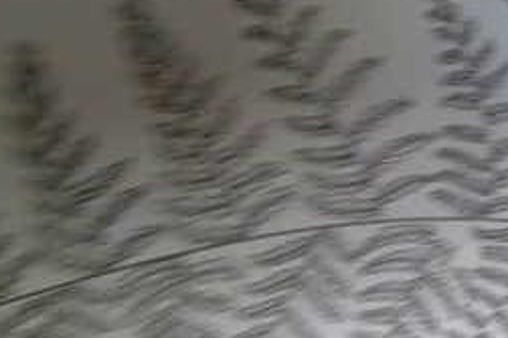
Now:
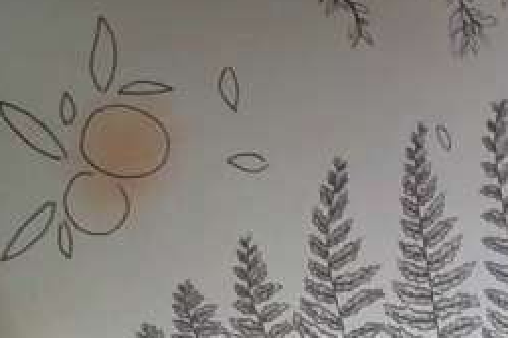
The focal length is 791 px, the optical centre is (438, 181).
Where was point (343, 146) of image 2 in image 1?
[19, 27]
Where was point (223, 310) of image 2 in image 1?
out of view
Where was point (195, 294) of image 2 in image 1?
out of view
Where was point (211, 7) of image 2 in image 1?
out of view
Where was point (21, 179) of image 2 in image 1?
out of view
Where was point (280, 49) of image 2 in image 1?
out of view
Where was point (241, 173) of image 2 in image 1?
out of view
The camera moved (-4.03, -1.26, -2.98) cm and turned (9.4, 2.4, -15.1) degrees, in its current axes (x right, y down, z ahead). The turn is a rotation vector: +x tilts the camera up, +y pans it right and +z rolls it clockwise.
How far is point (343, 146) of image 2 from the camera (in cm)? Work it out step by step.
In image 1: (19, 27)
Lens distortion: small
With the camera's turn undone = (19, 27) rotated by (-9.4, -2.4, 15.1) degrees = (27, 49)
Shift in x = 27 − 343 = -316 px
Pixels from centre = 27 − 438 = -411 px
Depth = (focal length × move right − pixels from centre × move ahead) ÷ shift = (791 × (-4.03) − (-411) × (-2.98)) ÷ (-316) = (-3187.73 − 1224.78) ÷ (-316) = -4412.51 ÷ (-316) = 14.0 cm
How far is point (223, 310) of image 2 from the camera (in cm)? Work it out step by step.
In image 1: out of view, so can't triangulate
Depth ≈ 13.0 cm
